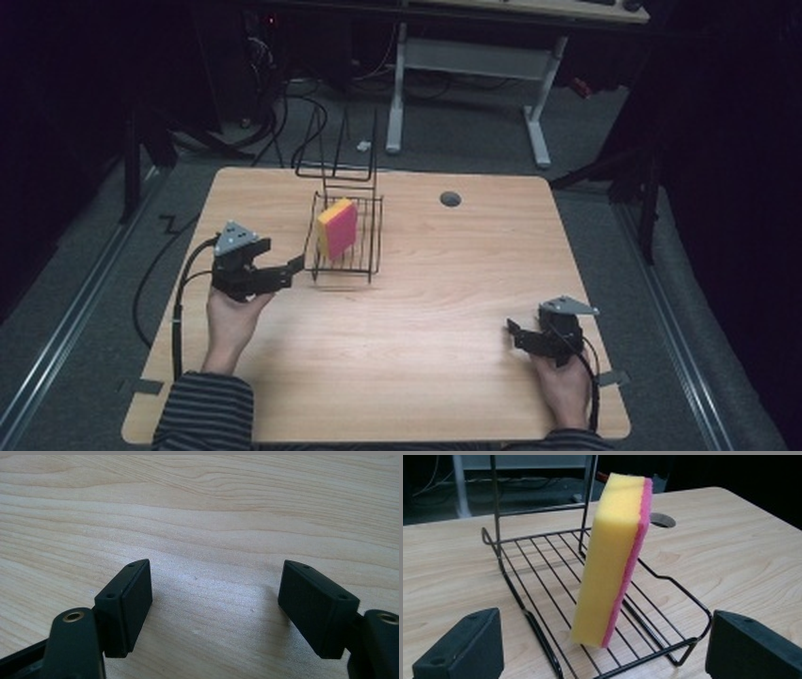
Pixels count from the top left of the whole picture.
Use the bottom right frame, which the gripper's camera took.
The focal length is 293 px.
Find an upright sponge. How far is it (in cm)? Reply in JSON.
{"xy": [611, 556], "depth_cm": 16.9}
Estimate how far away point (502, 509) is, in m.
1.675
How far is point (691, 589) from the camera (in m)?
0.355
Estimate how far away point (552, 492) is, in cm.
191.9
